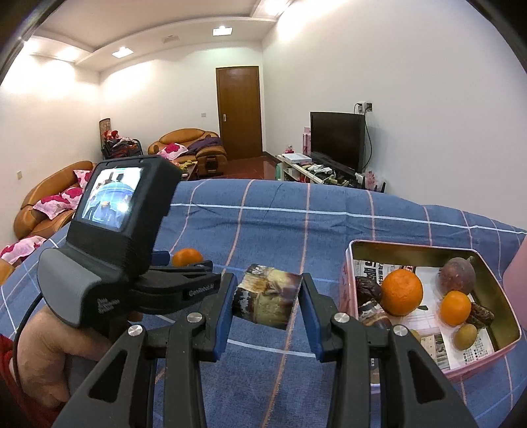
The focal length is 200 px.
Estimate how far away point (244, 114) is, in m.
3.744
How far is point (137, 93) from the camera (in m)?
2.828
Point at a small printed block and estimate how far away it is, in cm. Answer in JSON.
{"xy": [267, 301], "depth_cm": 9.2}
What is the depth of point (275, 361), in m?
0.136
